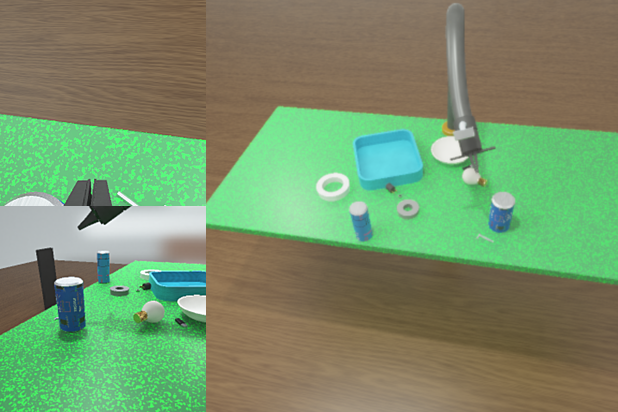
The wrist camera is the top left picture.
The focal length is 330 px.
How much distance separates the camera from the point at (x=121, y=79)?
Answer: 1395 millimeters
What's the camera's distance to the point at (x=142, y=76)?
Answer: 1368 millimeters
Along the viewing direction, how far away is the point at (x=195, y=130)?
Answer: 1169 millimeters
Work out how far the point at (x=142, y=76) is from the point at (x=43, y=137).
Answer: 1006 millimeters
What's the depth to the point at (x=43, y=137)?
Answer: 402 millimeters
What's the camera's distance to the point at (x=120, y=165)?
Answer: 352 millimeters
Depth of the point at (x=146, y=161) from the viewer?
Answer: 345 millimeters
